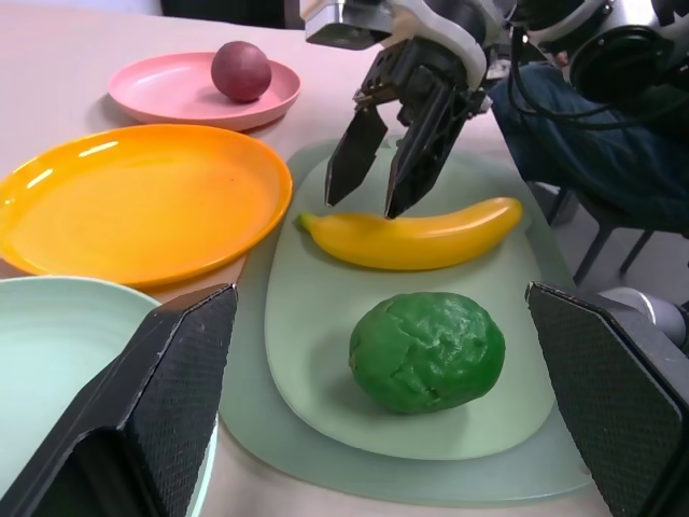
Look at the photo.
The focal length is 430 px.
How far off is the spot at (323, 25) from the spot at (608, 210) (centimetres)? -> 87.8 centimetres
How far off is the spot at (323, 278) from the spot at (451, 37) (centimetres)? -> 15.9 centimetres
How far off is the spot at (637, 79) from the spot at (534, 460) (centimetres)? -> 28.8 centimetres
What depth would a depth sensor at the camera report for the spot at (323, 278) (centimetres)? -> 26.3 centimetres
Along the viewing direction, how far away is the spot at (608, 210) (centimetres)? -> 89.6 centimetres
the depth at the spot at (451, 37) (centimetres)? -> 24.1 centimetres
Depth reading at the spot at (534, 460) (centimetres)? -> 18.8 centimetres
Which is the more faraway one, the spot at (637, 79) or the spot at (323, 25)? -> the spot at (637, 79)
